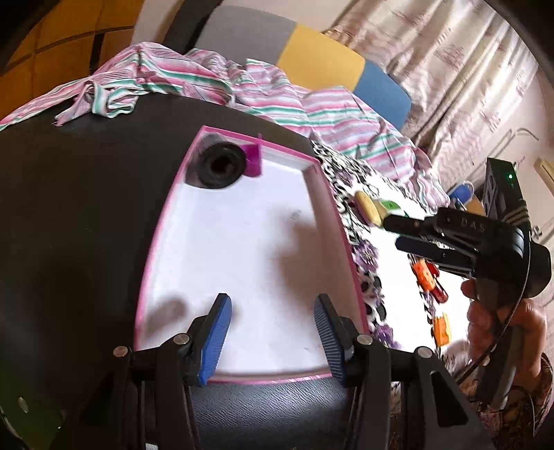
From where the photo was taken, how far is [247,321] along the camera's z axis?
0.17 meters

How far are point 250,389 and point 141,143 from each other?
32.3 cm

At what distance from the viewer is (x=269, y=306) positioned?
0.18 metres

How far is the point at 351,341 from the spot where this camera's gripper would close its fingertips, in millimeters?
64

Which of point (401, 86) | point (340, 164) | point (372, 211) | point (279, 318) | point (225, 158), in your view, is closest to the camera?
point (279, 318)

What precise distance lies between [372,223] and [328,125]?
0.50 metres

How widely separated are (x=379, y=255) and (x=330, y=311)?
24.4 cm

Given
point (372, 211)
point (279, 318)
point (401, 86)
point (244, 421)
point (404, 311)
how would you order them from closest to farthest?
point (244, 421), point (279, 318), point (404, 311), point (372, 211), point (401, 86)

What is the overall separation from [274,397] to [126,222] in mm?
208

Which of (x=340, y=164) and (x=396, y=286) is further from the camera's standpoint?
(x=340, y=164)

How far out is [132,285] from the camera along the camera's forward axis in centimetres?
14.6

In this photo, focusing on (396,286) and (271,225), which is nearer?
(271,225)

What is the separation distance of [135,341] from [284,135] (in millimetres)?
443

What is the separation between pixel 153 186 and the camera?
20.9 cm

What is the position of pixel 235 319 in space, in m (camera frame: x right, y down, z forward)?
(-0.030, 0.064, 0.163)

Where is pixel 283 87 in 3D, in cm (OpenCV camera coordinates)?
(3.7, -51.3, 57.3)

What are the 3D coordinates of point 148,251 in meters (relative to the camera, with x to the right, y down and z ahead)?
(-0.112, 0.009, 0.168)

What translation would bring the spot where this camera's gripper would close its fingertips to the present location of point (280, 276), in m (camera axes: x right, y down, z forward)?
(0.008, -0.001, 0.074)

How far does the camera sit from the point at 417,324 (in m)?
0.25

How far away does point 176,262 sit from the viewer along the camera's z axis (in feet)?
0.56

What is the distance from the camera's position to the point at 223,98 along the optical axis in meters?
0.44

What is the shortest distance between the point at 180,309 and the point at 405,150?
835mm

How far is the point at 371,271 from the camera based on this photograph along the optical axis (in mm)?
269

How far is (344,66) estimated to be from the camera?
0.69m

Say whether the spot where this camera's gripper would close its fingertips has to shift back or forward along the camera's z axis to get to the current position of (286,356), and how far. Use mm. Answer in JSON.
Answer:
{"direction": "forward", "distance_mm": 30}

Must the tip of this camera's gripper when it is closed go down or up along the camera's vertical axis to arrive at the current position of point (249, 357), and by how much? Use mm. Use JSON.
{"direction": "down", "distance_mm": 56}
